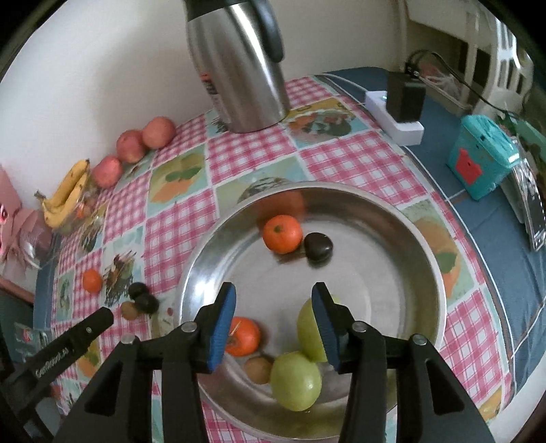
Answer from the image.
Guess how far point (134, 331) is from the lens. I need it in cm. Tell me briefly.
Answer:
Approximately 20.3 cm.
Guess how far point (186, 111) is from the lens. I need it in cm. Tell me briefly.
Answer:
Approximately 37.4 cm.
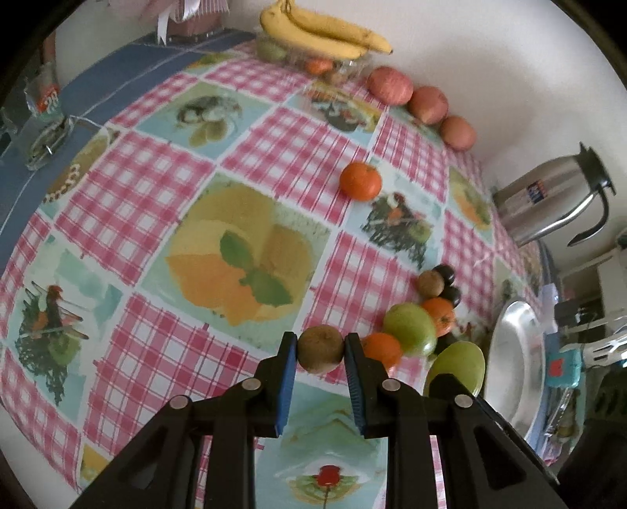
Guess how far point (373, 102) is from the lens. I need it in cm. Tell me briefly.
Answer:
Approximately 30.5 cm.
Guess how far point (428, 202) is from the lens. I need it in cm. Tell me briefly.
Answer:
Approximately 26.5 cm.
